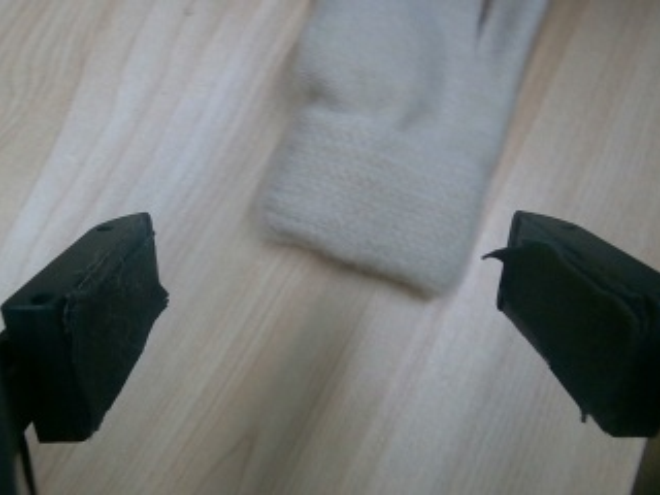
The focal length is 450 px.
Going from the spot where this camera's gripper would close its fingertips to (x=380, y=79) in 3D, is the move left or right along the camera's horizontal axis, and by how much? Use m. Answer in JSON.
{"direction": "right", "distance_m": 0.020}

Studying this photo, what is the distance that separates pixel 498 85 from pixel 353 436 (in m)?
0.15

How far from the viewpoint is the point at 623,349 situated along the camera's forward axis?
70 mm

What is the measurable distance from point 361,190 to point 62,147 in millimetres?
116

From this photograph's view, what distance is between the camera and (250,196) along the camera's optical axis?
17.1cm

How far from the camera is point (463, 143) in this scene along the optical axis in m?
0.18

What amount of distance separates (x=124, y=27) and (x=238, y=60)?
0.164ft

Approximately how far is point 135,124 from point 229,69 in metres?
0.04

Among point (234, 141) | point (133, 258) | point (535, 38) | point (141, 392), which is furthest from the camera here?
point (535, 38)

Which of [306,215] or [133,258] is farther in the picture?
[306,215]

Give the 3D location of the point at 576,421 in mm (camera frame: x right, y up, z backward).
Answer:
(88, -63, -166)

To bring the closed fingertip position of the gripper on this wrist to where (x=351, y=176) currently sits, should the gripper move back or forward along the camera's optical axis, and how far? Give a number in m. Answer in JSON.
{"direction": "forward", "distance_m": 0.050}

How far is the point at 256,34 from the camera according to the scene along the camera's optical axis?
0.19 m

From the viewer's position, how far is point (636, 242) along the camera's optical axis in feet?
0.62

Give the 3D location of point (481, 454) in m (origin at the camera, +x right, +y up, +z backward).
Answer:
(0.052, -0.072, -0.158)

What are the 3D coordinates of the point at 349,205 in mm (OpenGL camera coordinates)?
(7, 15, -157)

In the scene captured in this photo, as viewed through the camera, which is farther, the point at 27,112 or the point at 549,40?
the point at 549,40

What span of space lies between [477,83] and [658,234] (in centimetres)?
9.7

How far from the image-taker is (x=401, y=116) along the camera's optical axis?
164 millimetres

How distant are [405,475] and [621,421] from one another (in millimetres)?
96

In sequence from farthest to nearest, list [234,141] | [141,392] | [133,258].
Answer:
1. [234,141]
2. [141,392]
3. [133,258]

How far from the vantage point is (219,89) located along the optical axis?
0.18m

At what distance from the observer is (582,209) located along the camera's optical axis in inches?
7.45

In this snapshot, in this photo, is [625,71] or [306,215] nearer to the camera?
[306,215]

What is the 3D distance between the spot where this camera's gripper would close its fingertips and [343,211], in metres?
0.05

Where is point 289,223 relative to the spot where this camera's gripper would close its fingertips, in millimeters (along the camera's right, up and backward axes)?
(-12, 4, -49)

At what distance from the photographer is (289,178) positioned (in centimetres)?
15.6
